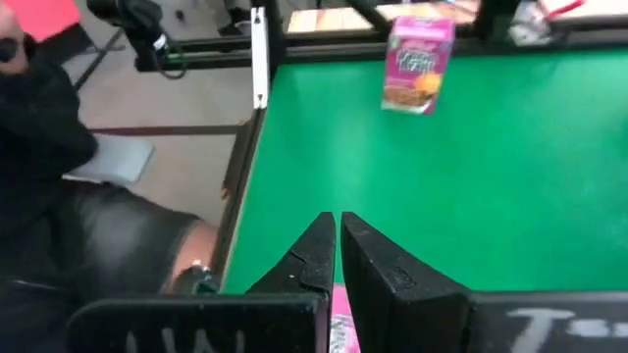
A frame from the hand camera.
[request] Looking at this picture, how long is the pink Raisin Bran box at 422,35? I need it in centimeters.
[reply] about 12.4 cm
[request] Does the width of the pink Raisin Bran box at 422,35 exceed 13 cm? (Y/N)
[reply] N
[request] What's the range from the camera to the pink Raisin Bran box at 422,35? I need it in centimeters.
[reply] about 37.2 cm
